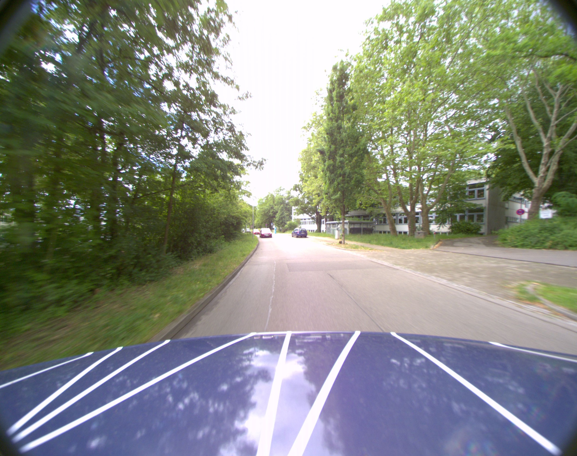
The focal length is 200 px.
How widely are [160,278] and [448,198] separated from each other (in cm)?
3775

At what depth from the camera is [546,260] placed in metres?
8.56

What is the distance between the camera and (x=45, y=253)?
3.44m

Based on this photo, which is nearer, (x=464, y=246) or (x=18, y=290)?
(x=18, y=290)

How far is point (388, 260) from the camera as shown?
9.49 metres

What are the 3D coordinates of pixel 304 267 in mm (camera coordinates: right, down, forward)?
(610, 1526, 8277)

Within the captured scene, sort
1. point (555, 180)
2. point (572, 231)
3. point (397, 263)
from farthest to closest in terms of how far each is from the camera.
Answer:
point (555, 180), point (572, 231), point (397, 263)

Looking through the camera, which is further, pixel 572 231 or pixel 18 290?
pixel 572 231

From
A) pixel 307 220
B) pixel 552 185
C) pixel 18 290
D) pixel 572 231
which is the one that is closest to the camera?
pixel 18 290

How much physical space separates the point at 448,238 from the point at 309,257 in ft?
61.3

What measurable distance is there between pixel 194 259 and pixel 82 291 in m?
5.13

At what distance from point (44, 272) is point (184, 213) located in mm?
6840

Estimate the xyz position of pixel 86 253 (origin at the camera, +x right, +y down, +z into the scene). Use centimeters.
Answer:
(-402, 45, 402)

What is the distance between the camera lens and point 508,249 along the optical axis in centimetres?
1250

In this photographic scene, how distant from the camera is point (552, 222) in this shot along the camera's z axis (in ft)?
39.5

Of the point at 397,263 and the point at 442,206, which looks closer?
the point at 397,263

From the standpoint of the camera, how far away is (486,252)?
1139cm

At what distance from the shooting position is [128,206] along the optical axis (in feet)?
21.5

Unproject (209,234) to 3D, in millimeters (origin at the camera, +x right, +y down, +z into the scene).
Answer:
(-4978, 251, 12557)

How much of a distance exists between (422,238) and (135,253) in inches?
824

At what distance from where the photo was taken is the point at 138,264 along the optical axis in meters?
6.17

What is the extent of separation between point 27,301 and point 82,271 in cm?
117

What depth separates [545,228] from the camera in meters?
12.1
